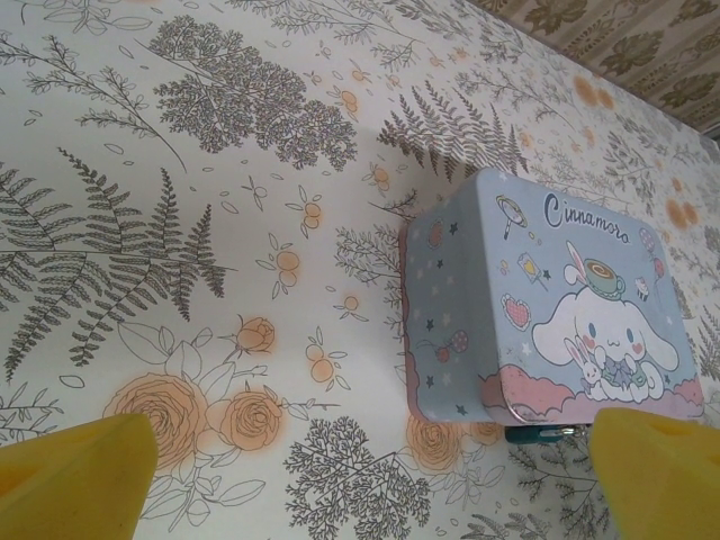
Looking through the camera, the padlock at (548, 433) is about 25 cm away.
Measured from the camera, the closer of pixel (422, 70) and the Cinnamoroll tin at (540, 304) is the Cinnamoroll tin at (540, 304).
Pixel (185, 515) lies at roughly 18 cm from the camera.
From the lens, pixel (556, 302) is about 22 cm away.
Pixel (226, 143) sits 24 cm from the camera.
